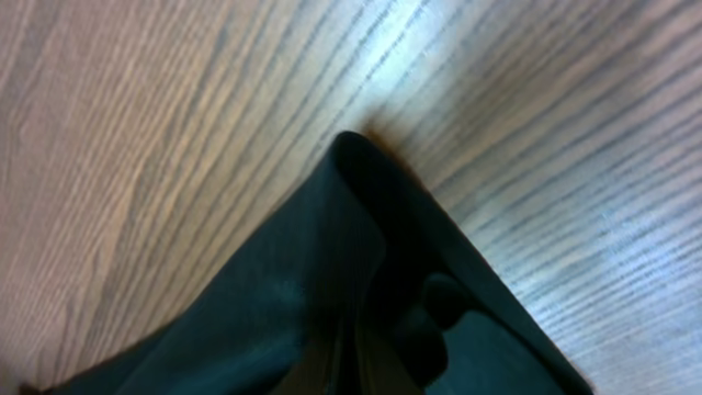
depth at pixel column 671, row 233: 14.2 cm.
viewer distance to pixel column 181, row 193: 20.9 cm.
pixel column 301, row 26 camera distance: 15.4 cm.
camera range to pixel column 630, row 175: 13.9 cm.
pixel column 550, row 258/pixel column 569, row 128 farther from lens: Pixel column 550, row 258.
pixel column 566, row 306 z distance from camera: 16.7 cm.
